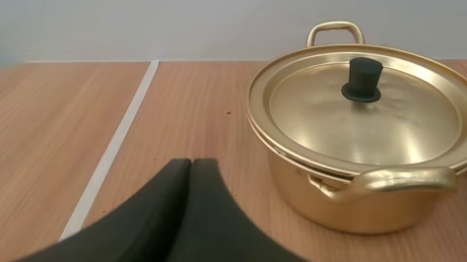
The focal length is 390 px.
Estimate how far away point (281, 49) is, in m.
0.483
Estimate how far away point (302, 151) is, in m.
0.235
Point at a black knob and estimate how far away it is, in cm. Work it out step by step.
Location: (362, 78)
Opposite edges: (359, 100), (364, 57)
Span in pixels = √((364 − 359)² + (100 − 57)²) = 43 px
Actual span ≈ 3.1 cm
Distance from the camera = focal length × actual span ÷ span in pixels = 390 × 3.1 ÷ 43 = 28.1 cm
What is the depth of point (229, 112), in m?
0.398
